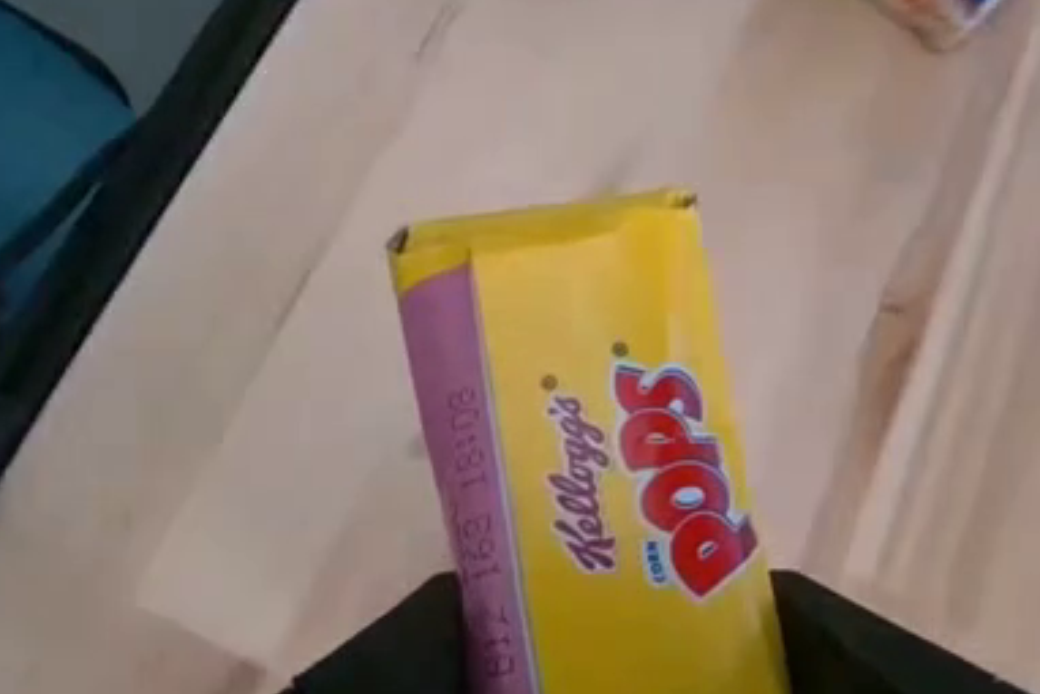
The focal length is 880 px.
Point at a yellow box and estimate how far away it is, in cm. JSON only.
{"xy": [627, 684], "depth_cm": 8.7}
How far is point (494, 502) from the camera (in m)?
0.091
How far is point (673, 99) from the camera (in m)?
0.287
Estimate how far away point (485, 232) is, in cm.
10.2
